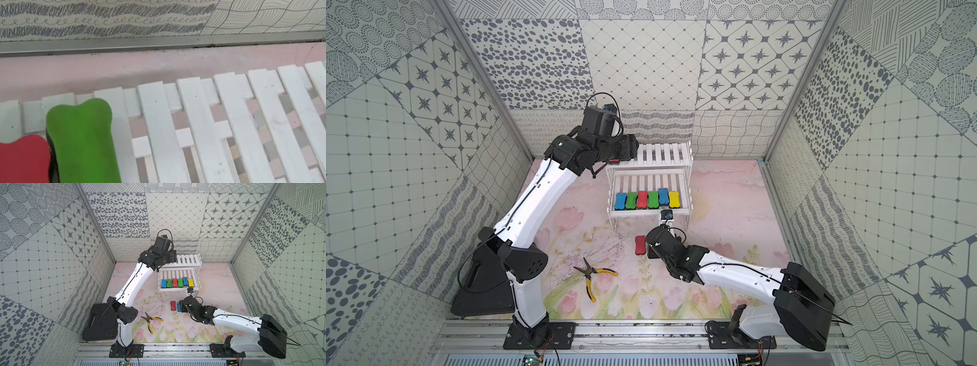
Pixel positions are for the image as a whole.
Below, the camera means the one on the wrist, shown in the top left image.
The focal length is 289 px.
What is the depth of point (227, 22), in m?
0.61
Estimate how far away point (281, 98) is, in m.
0.25
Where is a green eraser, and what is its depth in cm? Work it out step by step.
Location: (87, 168)
Opposite edges: (59, 179), (118, 166)
Apparent size = sqrt((118 - 59)^2 + (179 - 166)^2) = 60 px
True size: about 3.0 cm
Distance from the camera = focal length * true size / apparent size = 289 * 3.0 / 60 = 14.4 cm
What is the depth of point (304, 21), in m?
0.68
